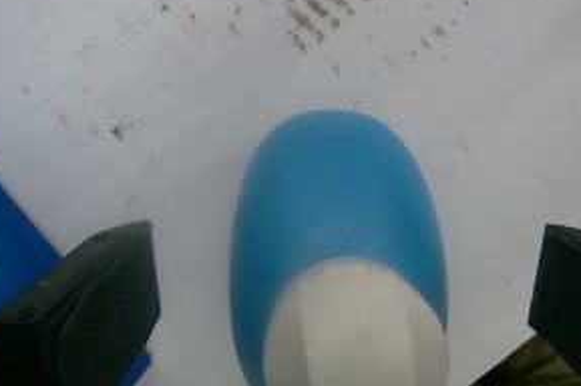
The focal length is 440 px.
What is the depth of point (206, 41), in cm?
25.0
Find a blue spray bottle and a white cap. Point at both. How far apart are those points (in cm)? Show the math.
Blue spray bottle: pixel (338, 292), depth ≈ 7.4 cm
White cap: pixel (356, 344), depth ≈ 6.9 cm
Offset in the image plane ≈ 0.8 cm
Depth offset = 7.4 − 6.9 = 0.5 cm
Distance = √(offset in the image plane² + depth offset²) = √(0.8² + 0.5²) = 0.9 cm
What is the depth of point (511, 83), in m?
0.256
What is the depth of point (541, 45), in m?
0.254
